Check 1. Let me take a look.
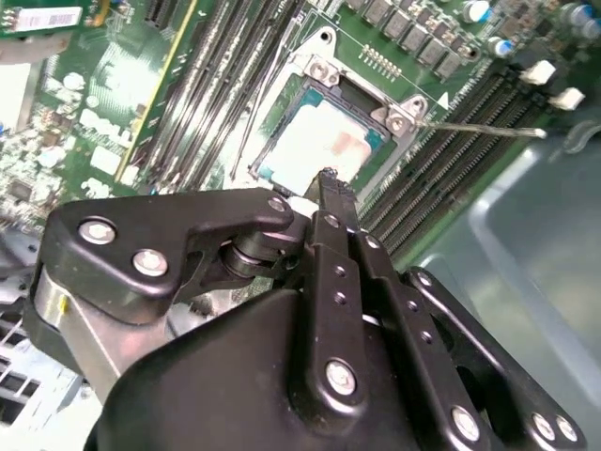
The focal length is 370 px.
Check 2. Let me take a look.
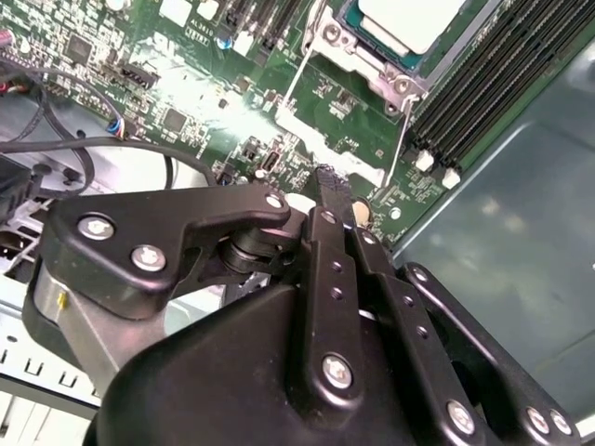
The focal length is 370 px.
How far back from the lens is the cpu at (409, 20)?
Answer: The cpu at (409, 20) sits about 17.6 cm away.
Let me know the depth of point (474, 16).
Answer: It's 18.1 cm away.
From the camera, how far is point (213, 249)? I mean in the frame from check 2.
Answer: Close to 10.1 cm.
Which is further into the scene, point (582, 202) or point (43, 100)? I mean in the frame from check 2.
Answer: Point (43, 100) is farther.
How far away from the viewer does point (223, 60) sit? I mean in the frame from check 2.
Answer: Its depth is about 19.5 cm.
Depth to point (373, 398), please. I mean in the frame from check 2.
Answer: The camera is 7.0 cm from point (373, 398).
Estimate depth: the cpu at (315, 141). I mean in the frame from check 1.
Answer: The depth is 18.6 cm.
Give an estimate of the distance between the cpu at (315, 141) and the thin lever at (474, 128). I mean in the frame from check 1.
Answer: It's about 7.4 cm.
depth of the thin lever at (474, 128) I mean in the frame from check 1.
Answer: The depth is 14.4 cm.
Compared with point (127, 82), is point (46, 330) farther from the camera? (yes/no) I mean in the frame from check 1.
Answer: no
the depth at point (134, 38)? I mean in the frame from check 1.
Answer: Close to 17.1 cm.
